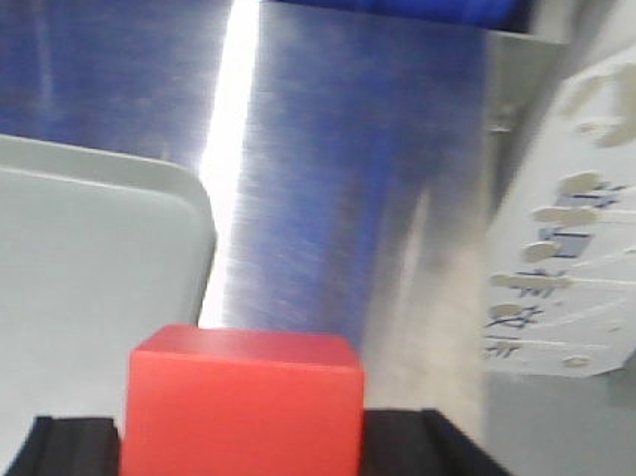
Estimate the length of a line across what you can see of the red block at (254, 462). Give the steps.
True size ~ 3.3 cm
Endpoints: (123, 452), (356, 470)
Size in pixels = sqrt((356 - 123)**2 + (470 - 452)**2) = 234 px
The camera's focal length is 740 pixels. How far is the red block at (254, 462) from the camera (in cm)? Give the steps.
Depth = focal length * true size / size in pixels = 740 * 3.3 / 234 = 10.4 cm
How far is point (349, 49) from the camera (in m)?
0.44
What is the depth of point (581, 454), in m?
1.13
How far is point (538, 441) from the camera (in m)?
1.15
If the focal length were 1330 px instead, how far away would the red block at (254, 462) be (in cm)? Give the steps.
Depth = focal length * true size / size in pixels = 1330 * 3.3 / 234 = 18.8 cm
